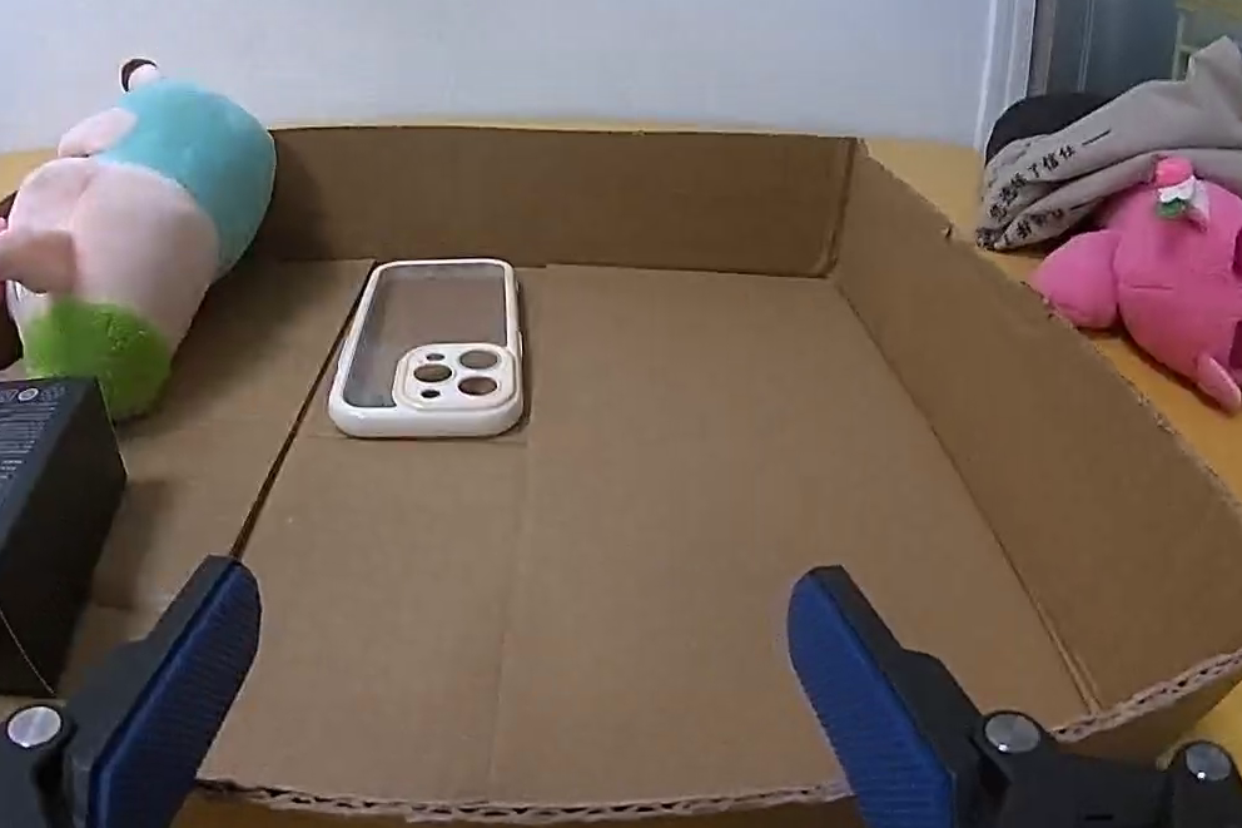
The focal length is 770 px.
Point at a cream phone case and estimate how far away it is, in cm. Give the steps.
Position in the image: (430, 362)
Endpoints: (342, 348), (520, 348)
Span in the image = 520 − 342 = 178 px
Physical span ≈ 7.5 cm
Depth = focal length × physical span ÷ span in the image = 770 × 7.5 ÷ 178 = 32.4 cm
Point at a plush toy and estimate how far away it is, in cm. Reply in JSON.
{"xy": [103, 261], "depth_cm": 26.2}
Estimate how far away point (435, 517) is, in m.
0.242
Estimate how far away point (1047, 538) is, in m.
0.196
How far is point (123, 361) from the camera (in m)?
0.264
